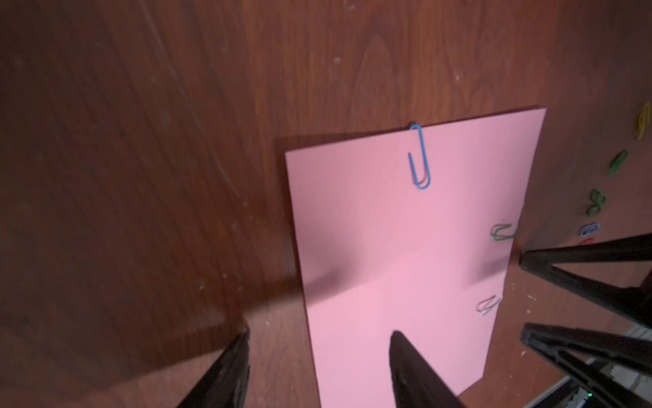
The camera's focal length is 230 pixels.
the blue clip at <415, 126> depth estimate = 10 cm
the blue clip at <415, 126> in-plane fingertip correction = 4 cm right, 7 cm up
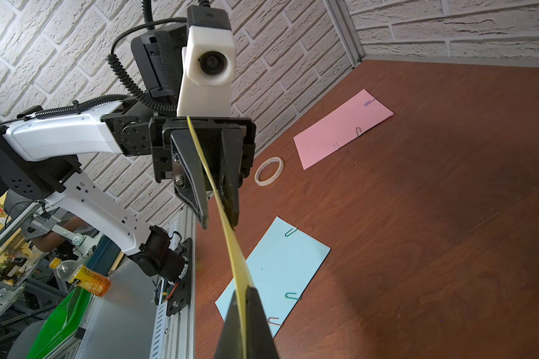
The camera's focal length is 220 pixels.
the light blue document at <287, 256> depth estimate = 40 cm
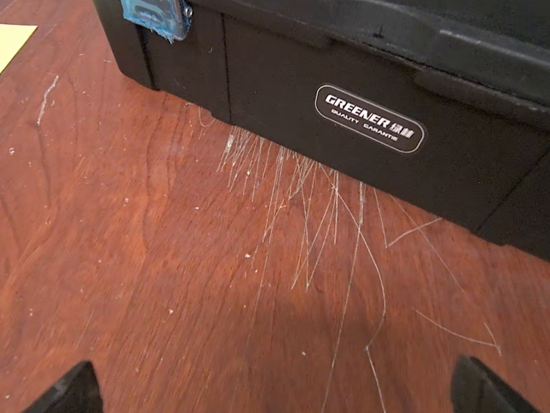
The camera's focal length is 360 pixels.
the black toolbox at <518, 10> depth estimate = 13 cm
